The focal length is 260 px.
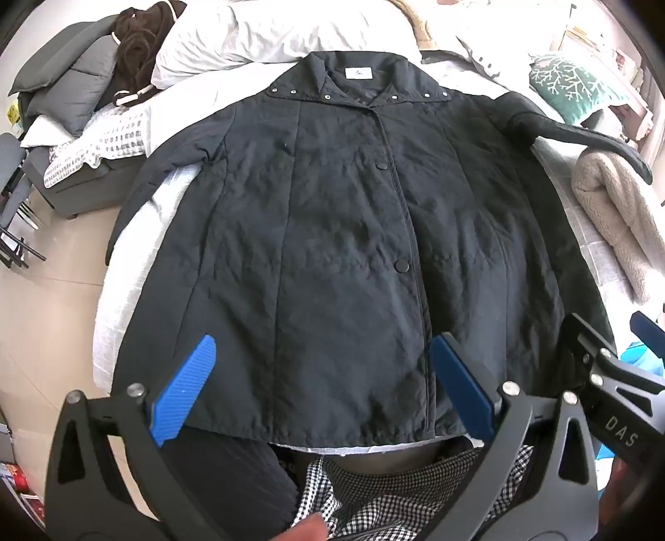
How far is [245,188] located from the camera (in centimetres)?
33.9

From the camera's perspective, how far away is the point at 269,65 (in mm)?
536

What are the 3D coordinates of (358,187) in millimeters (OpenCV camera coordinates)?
(45, -103, 321)

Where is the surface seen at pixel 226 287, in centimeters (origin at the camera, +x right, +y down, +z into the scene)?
(-10.4, 2.3, 25.8)

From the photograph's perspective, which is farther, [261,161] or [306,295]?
[261,161]

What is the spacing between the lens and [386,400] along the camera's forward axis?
19.1 cm

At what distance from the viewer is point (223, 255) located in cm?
28.0

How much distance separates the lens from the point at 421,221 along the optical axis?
0.289 meters

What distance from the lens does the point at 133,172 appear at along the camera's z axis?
0.613 metres

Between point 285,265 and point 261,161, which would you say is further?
point 261,161

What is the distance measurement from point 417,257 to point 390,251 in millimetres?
30

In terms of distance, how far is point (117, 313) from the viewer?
0.881 ft

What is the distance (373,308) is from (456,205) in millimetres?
190

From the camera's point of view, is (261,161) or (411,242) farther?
(261,161)

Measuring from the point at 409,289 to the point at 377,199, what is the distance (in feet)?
0.411

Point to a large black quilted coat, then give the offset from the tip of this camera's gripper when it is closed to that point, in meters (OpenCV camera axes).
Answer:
(341, 232), offset (0.020, -0.073, 0.155)

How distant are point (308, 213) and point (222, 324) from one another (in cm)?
16.1

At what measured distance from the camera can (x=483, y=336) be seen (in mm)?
209
